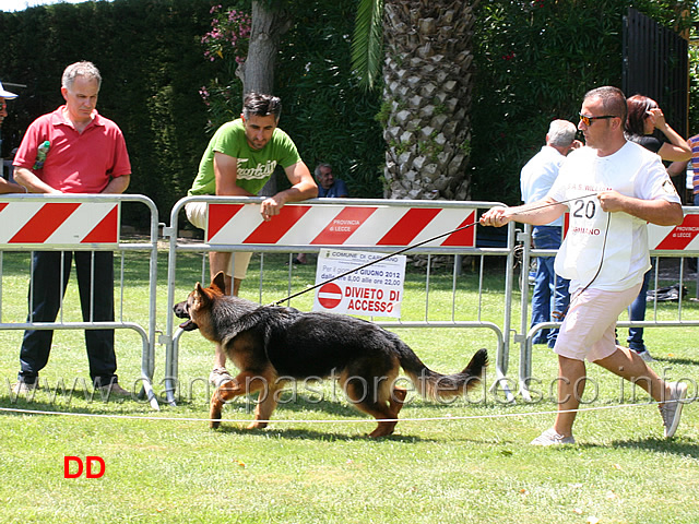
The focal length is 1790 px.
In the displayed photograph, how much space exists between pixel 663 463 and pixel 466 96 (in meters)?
19.9

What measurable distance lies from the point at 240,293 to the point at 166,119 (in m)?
17.0

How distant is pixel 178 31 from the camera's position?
1513 inches

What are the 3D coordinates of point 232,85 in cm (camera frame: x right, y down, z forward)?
(-240, -360, 3647)

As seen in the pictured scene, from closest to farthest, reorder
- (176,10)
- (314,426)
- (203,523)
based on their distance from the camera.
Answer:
(203,523) → (314,426) → (176,10)

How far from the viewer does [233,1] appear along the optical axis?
3653 centimetres

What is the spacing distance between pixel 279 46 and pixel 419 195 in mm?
6842

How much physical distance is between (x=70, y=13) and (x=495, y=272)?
15867 mm

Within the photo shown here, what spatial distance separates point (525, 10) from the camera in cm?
3131

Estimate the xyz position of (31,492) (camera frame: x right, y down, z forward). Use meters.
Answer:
(-1.45, 1.05, 8.12)

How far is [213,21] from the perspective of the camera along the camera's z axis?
36156 mm

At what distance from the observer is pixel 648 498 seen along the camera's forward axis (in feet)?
27.7

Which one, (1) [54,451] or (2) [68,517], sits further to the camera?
(1) [54,451]

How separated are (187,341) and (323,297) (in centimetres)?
452

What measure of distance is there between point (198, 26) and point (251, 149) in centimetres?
2605

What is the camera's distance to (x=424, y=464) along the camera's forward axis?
9.46 m

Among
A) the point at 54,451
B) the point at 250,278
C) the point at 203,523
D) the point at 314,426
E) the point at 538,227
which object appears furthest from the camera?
the point at 250,278

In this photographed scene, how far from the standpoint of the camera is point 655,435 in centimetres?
1091

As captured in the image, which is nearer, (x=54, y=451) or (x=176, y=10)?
(x=54, y=451)

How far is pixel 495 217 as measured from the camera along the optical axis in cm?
1087

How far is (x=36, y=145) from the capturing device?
12.0 metres

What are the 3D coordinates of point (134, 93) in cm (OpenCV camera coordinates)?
(-480, -378, 3997)

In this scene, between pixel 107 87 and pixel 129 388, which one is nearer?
pixel 129 388
